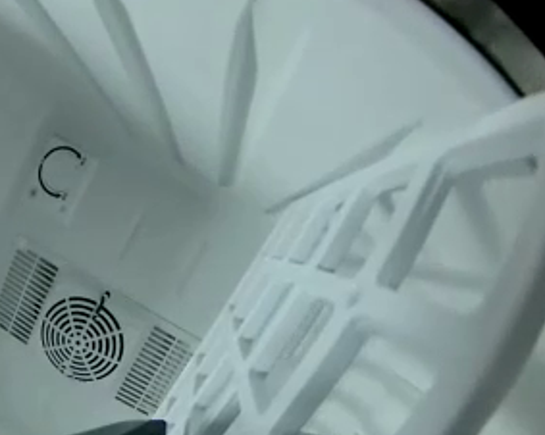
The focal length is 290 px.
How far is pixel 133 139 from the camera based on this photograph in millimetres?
218

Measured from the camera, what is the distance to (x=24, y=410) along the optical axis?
0.186 meters

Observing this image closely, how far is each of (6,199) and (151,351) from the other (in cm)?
19.8

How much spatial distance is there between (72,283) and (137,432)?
20.3 centimetres

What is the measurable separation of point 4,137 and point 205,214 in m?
0.180

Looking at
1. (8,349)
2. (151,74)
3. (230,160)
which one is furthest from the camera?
(8,349)

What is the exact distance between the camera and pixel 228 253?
246 millimetres

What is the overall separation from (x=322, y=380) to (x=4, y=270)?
0.294 metres

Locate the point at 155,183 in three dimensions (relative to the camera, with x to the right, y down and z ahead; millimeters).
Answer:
(-98, -31, 238)

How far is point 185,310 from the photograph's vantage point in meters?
0.236

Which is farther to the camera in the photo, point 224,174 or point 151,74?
point 224,174

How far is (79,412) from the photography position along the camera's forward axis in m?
0.202

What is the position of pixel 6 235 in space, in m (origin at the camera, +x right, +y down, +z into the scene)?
(-0.242, 0.005, 0.203)

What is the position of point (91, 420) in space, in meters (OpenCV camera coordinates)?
(-0.173, 0.196, 0.204)

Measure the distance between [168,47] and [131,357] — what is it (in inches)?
9.57

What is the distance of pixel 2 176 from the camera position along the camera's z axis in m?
0.190

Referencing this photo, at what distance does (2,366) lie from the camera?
18.7cm

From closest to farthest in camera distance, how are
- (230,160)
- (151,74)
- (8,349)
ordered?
(151,74) → (230,160) → (8,349)

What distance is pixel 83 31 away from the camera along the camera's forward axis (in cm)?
8.8

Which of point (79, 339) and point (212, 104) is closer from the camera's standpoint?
point (212, 104)

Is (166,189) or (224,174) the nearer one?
(224,174)

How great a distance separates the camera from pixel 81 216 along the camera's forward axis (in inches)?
8.73

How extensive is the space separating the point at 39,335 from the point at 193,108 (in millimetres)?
252
